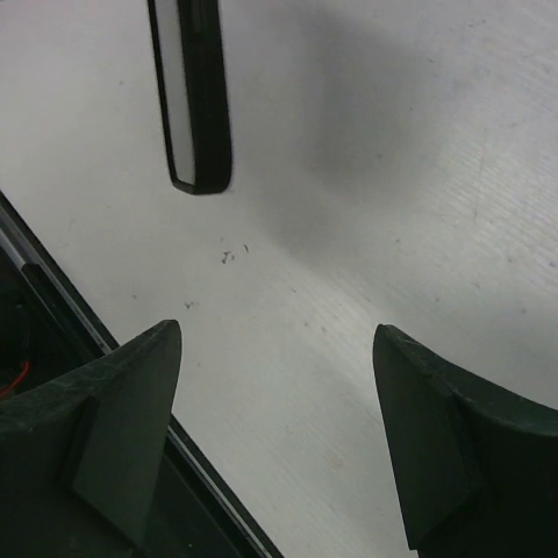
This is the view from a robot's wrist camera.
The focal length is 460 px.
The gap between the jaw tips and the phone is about 78 mm.
